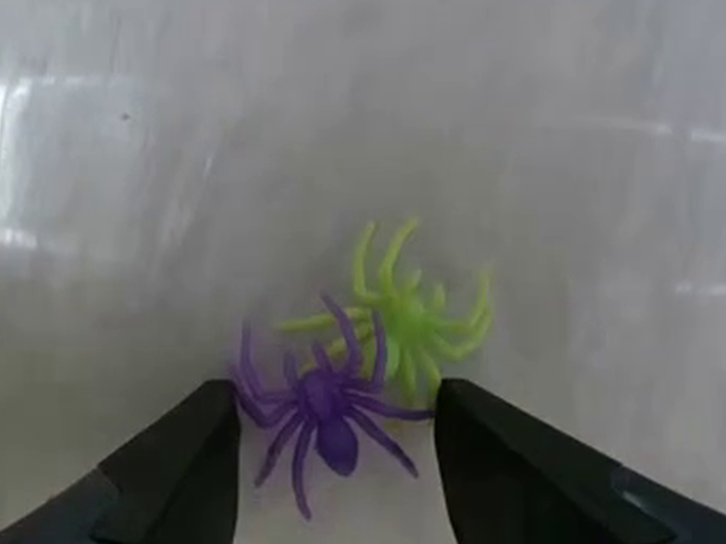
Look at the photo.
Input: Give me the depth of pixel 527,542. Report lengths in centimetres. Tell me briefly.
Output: Measured from the camera, pixel 527,542 is 7.7 centimetres away.
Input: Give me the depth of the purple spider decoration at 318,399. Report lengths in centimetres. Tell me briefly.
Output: Measured from the camera, the purple spider decoration at 318,399 is 10.4 centimetres away.
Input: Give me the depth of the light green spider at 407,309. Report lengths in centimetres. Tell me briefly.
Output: Measured from the camera, the light green spider at 407,309 is 10.7 centimetres away.
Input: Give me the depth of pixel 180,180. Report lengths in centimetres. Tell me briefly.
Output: Measured from the camera, pixel 180,180 is 9.5 centimetres away.
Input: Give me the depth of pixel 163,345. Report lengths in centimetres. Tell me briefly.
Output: Measured from the camera, pixel 163,345 is 9.6 centimetres away.
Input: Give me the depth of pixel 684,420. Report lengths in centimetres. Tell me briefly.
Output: Measured from the camera, pixel 684,420 is 12.5 centimetres away.
